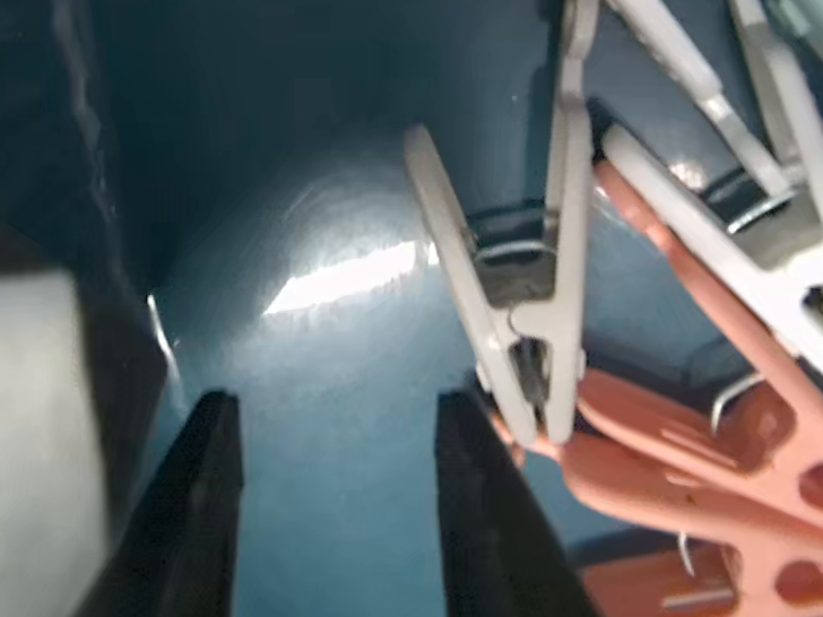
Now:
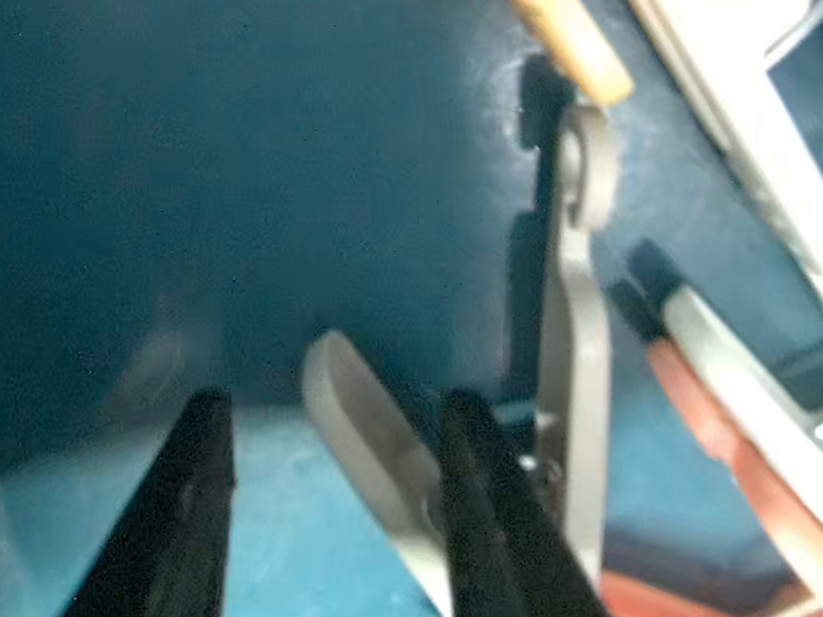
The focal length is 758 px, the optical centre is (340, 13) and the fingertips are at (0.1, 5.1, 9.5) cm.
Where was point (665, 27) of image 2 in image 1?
out of view
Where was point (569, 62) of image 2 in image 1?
out of view
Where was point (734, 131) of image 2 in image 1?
out of view
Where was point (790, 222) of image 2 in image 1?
[664, 55]
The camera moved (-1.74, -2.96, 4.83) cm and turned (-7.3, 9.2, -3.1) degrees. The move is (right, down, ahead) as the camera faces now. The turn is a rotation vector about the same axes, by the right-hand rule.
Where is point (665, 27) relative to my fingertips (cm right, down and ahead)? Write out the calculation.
In image 1: out of view, so can't triangulate
Depth by eye: about 7.9 cm
Right of the camera = (x - centre x) * depth / focal length = (665 - 340) * 7.9 / 758 = 3.4 cm
Down from the camera = (y - centre y) * depth / focal length = (27 - 13) * 7.9 / 758 = 0.1 cm
From the fingertips = (right, down, depth) - fingertips = (3.4, 0.1, 7.9) - (0.1, 5.1, 9.5) = (3.3, -5.0, -1.6) cm
Between the fingers? no
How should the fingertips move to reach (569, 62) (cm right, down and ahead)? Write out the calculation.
In image 1: out of view, so can't triangulate
Depth by eye: about 7.9 cm
Right of the camera = (x - centre x) * depth / focal length = (569 - 340) * 7.9 / 758 = 2.4 cm
Down from the camera = (y - centre y) * depth / focal length = (62 - 13) * 7.9 / 758 = 0.5 cm
From the fingertips = (right, down, depth) - fingertips = (2.4, 0.5, 7.9) - (0.1, 5.1, 9.5) = (2.3, -4.6, -1.6) cm
Between the fingers? no
